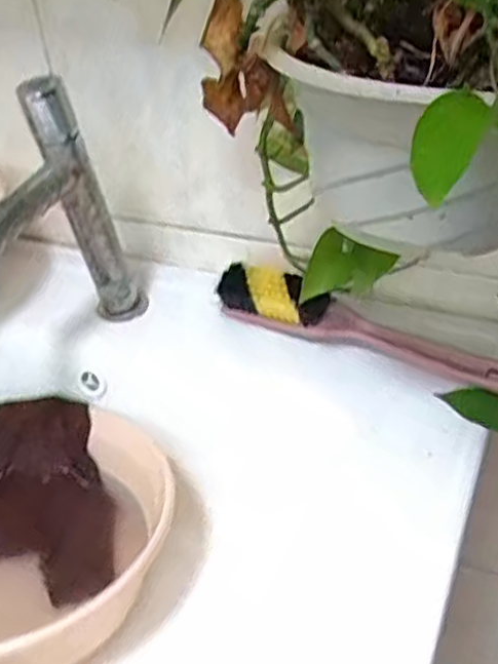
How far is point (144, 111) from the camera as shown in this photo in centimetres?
55.0

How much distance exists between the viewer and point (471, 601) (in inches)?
29.52

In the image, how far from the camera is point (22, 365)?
1.916 ft

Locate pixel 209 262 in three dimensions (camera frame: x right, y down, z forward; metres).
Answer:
(-0.032, -0.056, 0.610)

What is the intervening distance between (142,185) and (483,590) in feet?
1.70

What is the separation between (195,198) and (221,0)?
0.688ft

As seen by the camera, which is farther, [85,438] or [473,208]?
[85,438]

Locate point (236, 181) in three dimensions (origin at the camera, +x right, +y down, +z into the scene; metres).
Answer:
(-0.009, -0.108, 0.544)

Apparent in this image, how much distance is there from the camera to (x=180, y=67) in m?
0.51

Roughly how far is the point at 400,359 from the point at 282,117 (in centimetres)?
19.5

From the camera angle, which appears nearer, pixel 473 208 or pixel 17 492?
pixel 473 208

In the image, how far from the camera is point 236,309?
56.4 cm

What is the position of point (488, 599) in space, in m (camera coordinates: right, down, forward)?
(0.250, 0.279, 0.735)

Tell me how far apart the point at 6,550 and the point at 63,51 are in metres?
0.37

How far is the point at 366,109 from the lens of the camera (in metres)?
0.31

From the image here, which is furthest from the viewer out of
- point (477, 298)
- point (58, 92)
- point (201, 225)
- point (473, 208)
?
point (201, 225)

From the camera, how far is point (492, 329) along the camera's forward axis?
1.746 ft

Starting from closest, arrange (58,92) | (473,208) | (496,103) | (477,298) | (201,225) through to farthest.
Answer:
(496,103)
(473,208)
(58,92)
(477,298)
(201,225)

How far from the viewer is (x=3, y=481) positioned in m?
0.56

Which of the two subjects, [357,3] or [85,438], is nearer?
[357,3]

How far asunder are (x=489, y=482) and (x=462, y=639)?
0.29m

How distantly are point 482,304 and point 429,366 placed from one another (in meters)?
0.07

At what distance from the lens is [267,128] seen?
44.7 cm
